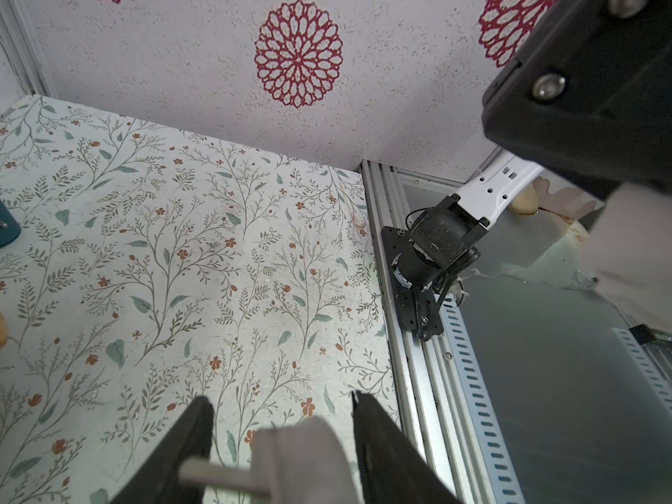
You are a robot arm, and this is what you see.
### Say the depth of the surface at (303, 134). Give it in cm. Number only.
65.2

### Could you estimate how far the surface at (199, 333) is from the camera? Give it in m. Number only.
0.337

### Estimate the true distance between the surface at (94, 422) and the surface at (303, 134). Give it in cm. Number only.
60.3

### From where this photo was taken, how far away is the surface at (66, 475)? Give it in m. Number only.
0.226

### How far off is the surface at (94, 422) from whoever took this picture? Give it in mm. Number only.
252

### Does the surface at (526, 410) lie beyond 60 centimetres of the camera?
No

